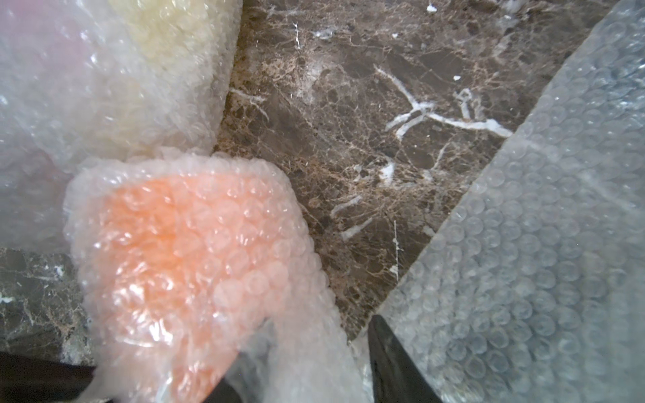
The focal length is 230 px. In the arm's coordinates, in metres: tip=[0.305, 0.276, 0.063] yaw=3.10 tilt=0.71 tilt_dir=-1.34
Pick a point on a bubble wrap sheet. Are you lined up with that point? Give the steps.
Bubble wrap sheet: pixel (514, 311)
Going straight down, the gripper lands at: (339, 304)
Gap right in the picture ≈ 0.094 m
Gap up in the picture ≈ 0.002 m
Picture right, in the arm's axes = (cos(yaw), sin(yaw)) = (cos(3.10), sin(3.10)) = (-0.999, 0.042)
Picture up, in the arm's axes = (-sin(yaw), cos(yaw)) = (-0.042, -0.999)
Move = gap right * picture right + gap up * picture up = 0.094 * (-0.999, 0.042) + 0.002 * (-0.042, -0.999) = (-0.094, 0.002) m
New position = tip + move = (0.305, 0.276) + (-0.094, 0.002) = (0.211, 0.278) m
Length of the move = sqrt((-0.094)^2 + 0.002^2) = 0.094 m
Lined up (within 0.02 m)? 0.094 >= 0.02, so no
